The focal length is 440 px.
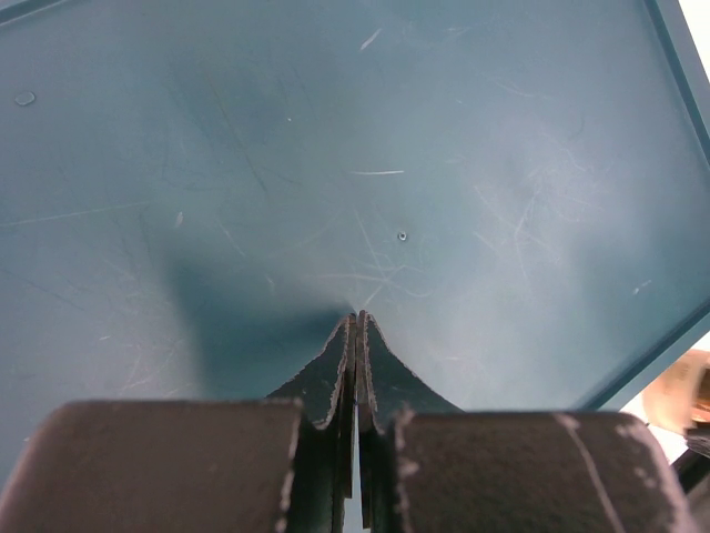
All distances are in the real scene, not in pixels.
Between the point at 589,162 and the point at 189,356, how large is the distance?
17.1 cm

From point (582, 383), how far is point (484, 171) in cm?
9.9

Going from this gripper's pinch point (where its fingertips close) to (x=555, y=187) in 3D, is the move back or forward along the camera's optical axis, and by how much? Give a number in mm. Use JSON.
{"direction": "forward", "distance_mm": 26}

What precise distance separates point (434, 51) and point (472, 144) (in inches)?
1.43

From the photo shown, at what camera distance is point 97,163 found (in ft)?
0.413

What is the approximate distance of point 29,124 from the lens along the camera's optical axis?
121 mm

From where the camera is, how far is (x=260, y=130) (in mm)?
139

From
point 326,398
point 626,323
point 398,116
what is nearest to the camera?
point 326,398

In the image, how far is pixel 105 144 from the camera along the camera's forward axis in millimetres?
126

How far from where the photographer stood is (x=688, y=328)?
19.6 cm

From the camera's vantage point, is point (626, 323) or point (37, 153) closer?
point (37, 153)

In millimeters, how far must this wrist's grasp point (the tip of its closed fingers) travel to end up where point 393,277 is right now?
21

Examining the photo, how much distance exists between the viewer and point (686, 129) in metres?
0.196

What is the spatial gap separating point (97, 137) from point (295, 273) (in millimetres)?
71

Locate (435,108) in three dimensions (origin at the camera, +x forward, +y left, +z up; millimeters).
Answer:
(158, -27, 58)

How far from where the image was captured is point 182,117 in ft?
0.434

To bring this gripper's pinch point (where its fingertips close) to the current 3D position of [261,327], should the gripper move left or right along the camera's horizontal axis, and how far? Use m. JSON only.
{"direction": "left", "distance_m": 0.031}

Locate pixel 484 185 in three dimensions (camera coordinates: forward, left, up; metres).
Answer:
(0.165, -0.047, 0.031)

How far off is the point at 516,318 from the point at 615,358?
5.5 centimetres

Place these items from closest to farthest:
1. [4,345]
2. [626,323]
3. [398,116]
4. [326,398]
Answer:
1. [326,398]
2. [4,345]
3. [398,116]
4. [626,323]

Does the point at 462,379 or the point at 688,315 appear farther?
the point at 688,315

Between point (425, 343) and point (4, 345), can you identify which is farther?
point (425, 343)

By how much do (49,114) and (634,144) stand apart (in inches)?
8.55

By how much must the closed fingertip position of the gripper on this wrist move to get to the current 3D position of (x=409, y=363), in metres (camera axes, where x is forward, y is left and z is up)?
(0.008, -0.019, -0.016)

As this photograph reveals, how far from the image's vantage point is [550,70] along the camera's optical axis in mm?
173

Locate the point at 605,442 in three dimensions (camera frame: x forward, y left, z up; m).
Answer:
(0.032, -0.018, -0.013)

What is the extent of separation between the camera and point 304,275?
0.475ft
